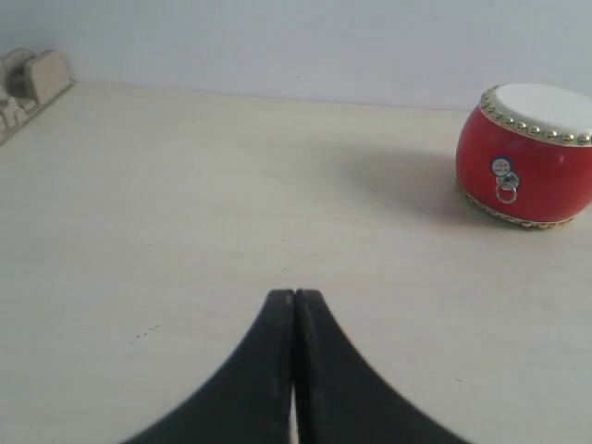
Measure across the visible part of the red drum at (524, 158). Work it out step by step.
True size ≈ 14.5 cm
Endpoints: (524, 83), (524, 226)
Apparent size = 226 − 83 = 143 px
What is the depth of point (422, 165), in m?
0.541
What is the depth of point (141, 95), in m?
0.662
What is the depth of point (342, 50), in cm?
63.7
